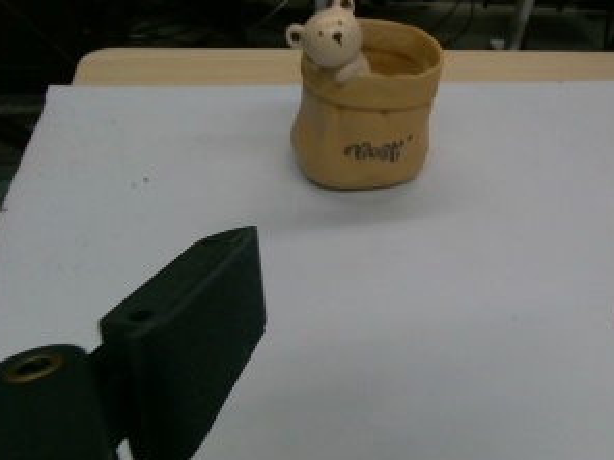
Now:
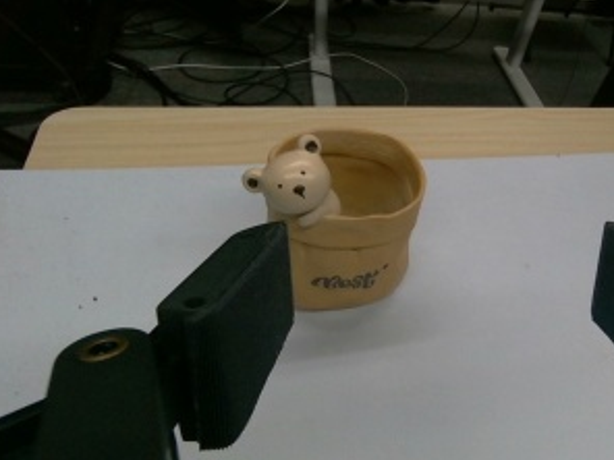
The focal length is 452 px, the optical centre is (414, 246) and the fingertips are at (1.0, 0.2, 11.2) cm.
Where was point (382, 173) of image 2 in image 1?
[402, 64]
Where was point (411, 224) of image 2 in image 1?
[433, 92]
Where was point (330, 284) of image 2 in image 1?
[361, 153]
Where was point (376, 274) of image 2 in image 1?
[401, 145]
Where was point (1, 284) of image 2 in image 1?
[62, 168]
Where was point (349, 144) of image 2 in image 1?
[372, 35]
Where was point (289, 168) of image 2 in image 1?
[327, 21]
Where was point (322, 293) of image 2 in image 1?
[352, 164]
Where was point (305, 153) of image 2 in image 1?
[340, 9]
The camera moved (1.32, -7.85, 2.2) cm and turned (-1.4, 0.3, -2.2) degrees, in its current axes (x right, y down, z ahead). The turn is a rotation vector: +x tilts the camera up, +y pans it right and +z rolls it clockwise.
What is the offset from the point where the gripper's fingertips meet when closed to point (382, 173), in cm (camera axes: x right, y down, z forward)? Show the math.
Same point in image 1: (402, 64)
Lens distortion: small
With the camera's turn undone = (402, 64) rotated by (1.4, -0.3, 2.2) degrees = (407, 51)
Shift in y = 51 − 173 = -122 px
Pixels from centre = 51 − 246 = -195 px
Depth = (focal length × move down − pixels from centre × move ahead) / shift = (452 × (-7.85) − (-195) × 2.2) / (-122) = (-3548.2 − (-429)) / (-122) = -3119.2 / (-122) = 25.6 cm
Right of the camera = (x − centre x) × depth / focal length = (382 − 414) × 25.6 / 452 = -1.8 cm
Down from the camera = (y − centre y) × depth / focal length = (173 − 246) × 25.6 / 452 = -4.1 cm
From the fingertips = (right, down, depth) − fingertips = (-1.8, -4.1, 25.6) − (1.0, 0.2, 11.2) = (-2.8, -4.3, 14.4) cm
Between the fingers? no
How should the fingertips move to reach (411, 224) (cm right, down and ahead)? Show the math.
Same point in image 1: (433, 92)
Lens distortion: small
With the camera's turn undone = (433, 92) rotated by (1.4, -0.3, 2.2) degrees = (437, 80)
Shift in y = 80 − 224 = -144 px
Pixels from centre = 80 − 246 = -166 px
Depth = (focal length × move down − pixels from centre × move ahead) / shift = (452 × (-7.85) − (-166) × 2.2) / (-144) = (-3548.2 − (-365.2)) / (-144) = -3183 / (-144) = 22.1 cm
Right of the camera = (x − centre x) × depth / focal length = (411 − 414) × 22.1 / 452 = -0.1 cm
Down from the camera = (y − centre y) × depth / focal length = (224 − 246) × 22.1 / 452 = -1.1 cm
From the fingertips = (right, down, depth) − fingertips = (-0.1, -1.1, 22.1) − (1.0, 0.2, 11.2) = (-1.1, -1.3, 10.9) cm
Between the fingers? no
